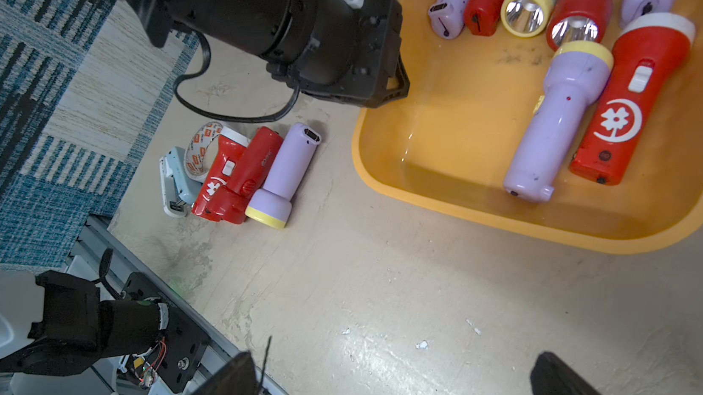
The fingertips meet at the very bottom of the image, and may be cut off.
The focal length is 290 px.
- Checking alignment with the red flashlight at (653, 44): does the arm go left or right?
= right
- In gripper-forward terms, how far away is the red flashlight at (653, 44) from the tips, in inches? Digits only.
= 7.3
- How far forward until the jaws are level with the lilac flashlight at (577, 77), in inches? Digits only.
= 7.5
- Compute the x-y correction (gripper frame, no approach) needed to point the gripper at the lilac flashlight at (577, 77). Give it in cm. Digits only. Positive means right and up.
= (+14.5, +7.5)
